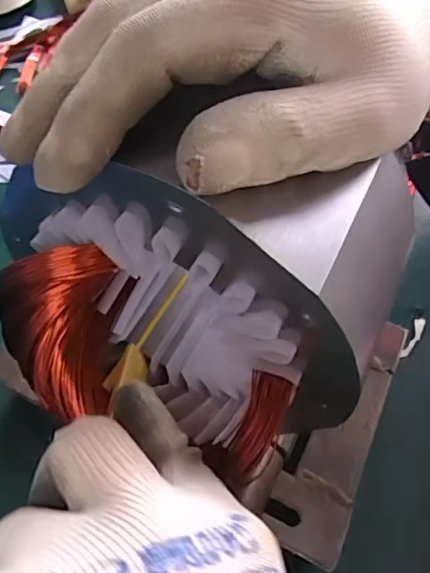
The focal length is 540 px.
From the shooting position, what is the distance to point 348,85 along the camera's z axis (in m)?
0.15

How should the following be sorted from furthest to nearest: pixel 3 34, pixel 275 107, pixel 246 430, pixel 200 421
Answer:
pixel 3 34 > pixel 200 421 > pixel 246 430 > pixel 275 107

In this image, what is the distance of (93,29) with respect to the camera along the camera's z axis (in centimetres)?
14.9

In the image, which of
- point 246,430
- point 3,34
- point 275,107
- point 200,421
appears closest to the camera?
point 275,107

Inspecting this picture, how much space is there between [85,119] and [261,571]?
120mm

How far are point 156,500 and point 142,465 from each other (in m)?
0.01

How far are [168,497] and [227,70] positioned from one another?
0.379 feet

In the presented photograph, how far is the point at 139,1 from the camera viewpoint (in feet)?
0.49

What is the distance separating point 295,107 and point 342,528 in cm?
19.4

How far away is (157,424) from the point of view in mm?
194

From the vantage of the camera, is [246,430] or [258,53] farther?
[246,430]

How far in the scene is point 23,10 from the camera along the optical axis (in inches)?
22.94

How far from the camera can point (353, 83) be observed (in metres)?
0.15

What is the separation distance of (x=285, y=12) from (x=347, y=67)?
0.91 inches

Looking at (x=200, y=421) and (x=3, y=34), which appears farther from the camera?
(x=3, y=34)

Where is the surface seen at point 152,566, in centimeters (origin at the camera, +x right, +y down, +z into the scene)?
(-1.4, 6.1, 12.5)

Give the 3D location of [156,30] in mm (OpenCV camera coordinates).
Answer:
(-15, -65, 132)

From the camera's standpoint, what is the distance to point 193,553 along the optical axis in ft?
0.43

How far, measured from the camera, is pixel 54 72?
0.15 meters

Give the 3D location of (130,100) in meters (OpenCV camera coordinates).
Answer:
(-0.022, -0.048, 0.135)

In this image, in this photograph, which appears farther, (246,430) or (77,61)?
(246,430)

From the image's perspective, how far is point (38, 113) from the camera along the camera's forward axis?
0.505 feet
